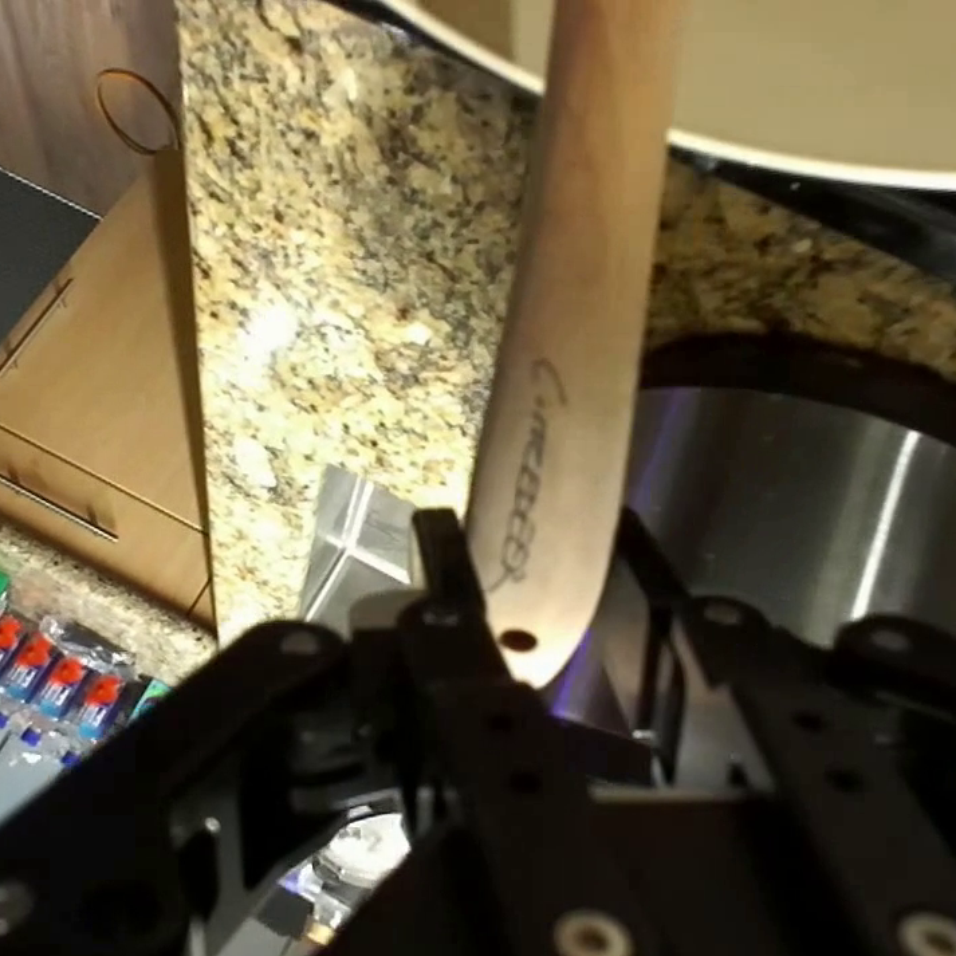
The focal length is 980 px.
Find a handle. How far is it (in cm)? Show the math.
Location: (543, 511)
Opposite edges: (506, 324), (640, 348)
Span in the image = √((640 − 506)² + (348 − 324)²) = 136 px
Physical span ≈ 2.1 cm
Distance = focal length × physical span ÷ span in the image = 980 × 2.1 ÷ 136 = 15.1 cm
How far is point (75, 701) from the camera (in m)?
1.683
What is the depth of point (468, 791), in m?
0.088
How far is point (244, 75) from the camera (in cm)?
39.3
